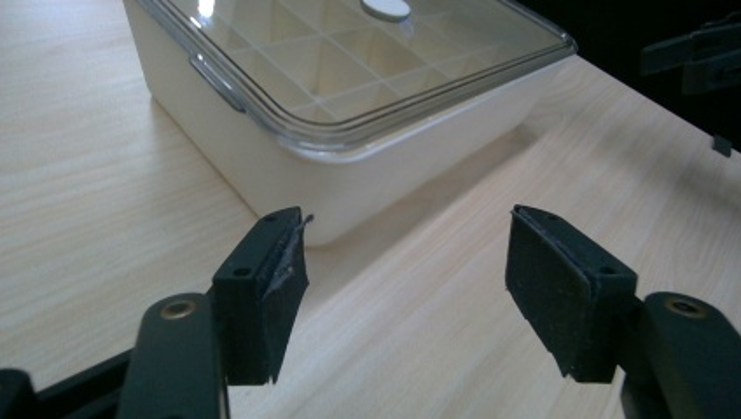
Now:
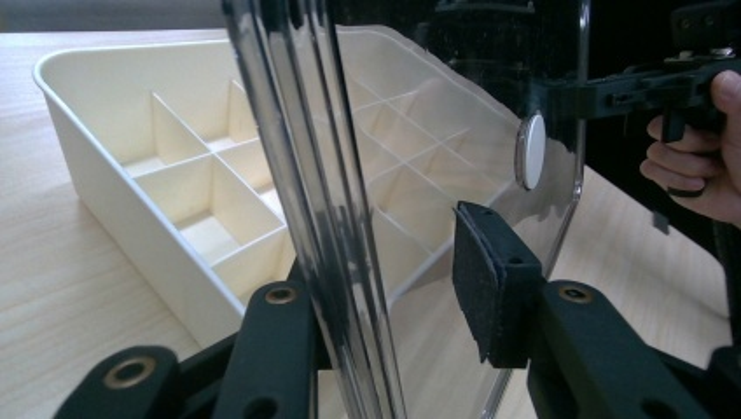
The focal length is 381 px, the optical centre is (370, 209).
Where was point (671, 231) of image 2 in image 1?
[734, 154]
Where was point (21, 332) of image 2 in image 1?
[112, 183]
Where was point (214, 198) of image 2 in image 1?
hidden
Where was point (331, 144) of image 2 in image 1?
moved
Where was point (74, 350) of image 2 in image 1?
[150, 198]
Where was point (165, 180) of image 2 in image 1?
hidden
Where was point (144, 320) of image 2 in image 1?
[201, 184]
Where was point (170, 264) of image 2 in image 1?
[218, 119]
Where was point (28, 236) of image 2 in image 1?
[113, 121]
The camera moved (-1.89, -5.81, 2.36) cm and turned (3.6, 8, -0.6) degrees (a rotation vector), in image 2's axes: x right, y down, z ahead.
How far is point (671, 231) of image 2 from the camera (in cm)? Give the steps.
Same point in image 1: (734, 154)
Lens distortion: small
Without the rotation = (734, 154) rotated by (-3.6, -8, 0.6) degrees = (642, 186)
Shift in y = 186 − 231 = -45 px
Pixels from centre = 186 − 209 = -23 px
Depth = (focal length × move down − pixels from centre × move ahead) / shift = (381 × (-5.81) − (-23) × 2.36) / (-45) = (-2213.61 − (-54.28)) / (-45) = -2159.33 / (-45) = 48.0 cm
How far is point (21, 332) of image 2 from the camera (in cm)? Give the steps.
Same point in image 1: (112, 183)
Lens distortion: small
Without the rotation = (112, 183) rotated by (-3.6, -8, 0.6) degrees = (27, 202)
Shift in y = 202 − 332 = -130 px
Pixels from centre = 202 − 209 = -7 px
Depth = (focal length × move down − pixels from centre × move ahead) / shift = (381 × (-5.81) − (-7) × 2.36) / (-130) = (-2213.61 − (-16.52)) / (-130) = -2197.09 / (-130) = 16.9 cm
